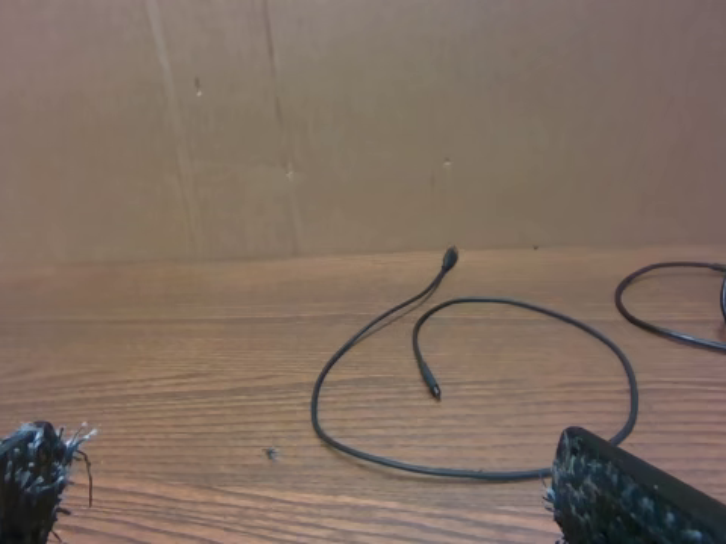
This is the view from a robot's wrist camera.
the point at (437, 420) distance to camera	14.1 in
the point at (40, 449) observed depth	3.1 in
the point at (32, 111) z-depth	24.1 in
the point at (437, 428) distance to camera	13.9 in
